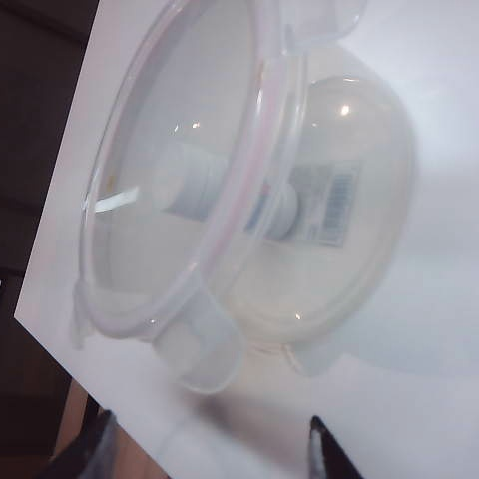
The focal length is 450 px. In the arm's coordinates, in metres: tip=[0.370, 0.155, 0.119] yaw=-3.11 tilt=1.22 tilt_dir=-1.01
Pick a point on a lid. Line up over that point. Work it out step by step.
Lid: at (178, 170)
Going straight down, the gripper lands at: (453, 425)
Gap right in the picture ≈ -0.075 m
Gap up in the picture ≈ 0.103 m
Picture right, in the arm's axes = (cos(yaw), sin(yaw)) = (cos(-3.11), sin(-3.11)) = (-1.000, -0.032)
Picture up, in the arm's axes = (-sin(yaw), cos(yaw)) = (0.032, -1.000)
Move = gap right × picture right + gap up × picture up = -0.075 × (-1.000, -0.032) + 0.103 × (0.032, -1.000) = (0.078, -0.101) m
Target = tip + move = (0.370, 0.155) + (0.078, -0.101) = (0.448, 0.054) m
Length of the move = √(0.078² + (-0.101)²) = 0.128 m
Already lined up (within 0.02 m)? 0.128 ≥ 0.02, so no
